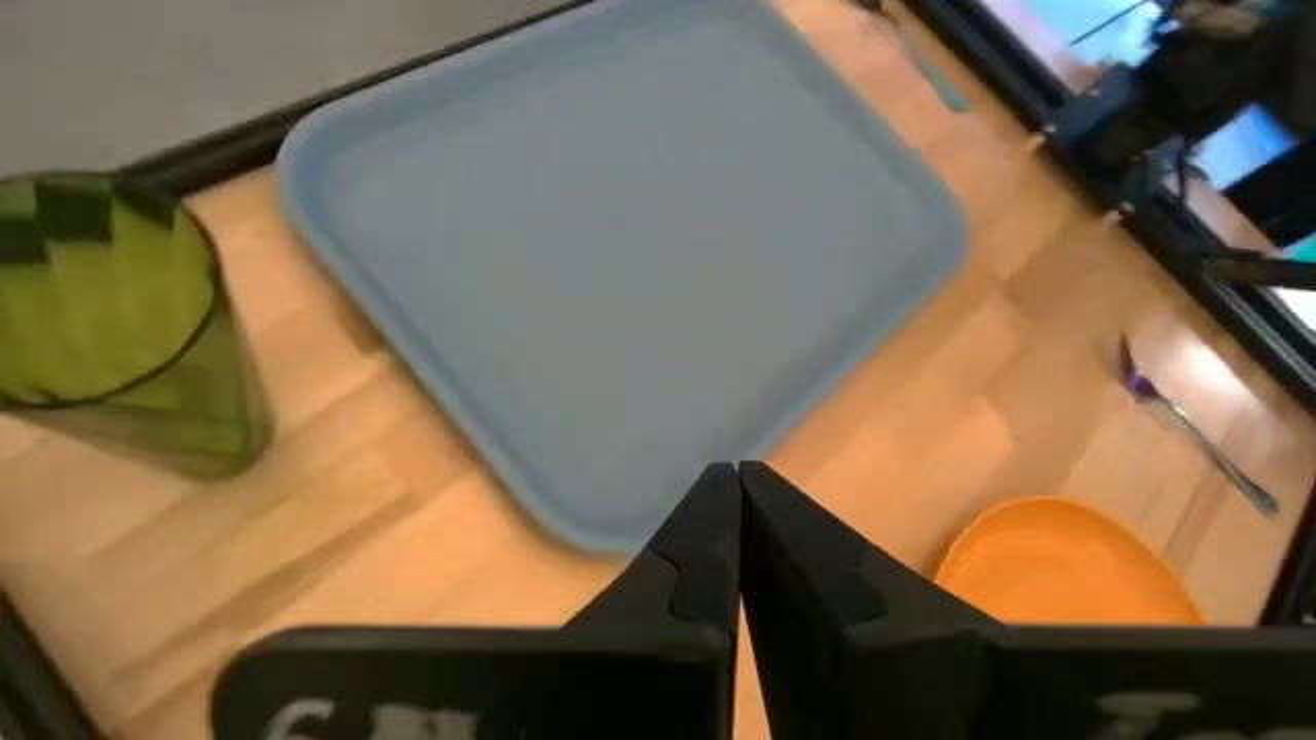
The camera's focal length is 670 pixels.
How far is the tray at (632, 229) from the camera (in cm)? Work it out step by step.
True size ≈ 35.1 cm
Opposite edges: (487, 43), (794, 422)
Size in the image = √((794 - 487)² + (422 - 43)²) = 488 px
Distance from the camera = focal length × true size / size in the image = 670 × 35.1 / 488 = 48.2 cm
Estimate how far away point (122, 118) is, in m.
0.40
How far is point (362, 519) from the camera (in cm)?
36.5
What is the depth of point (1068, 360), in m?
0.58
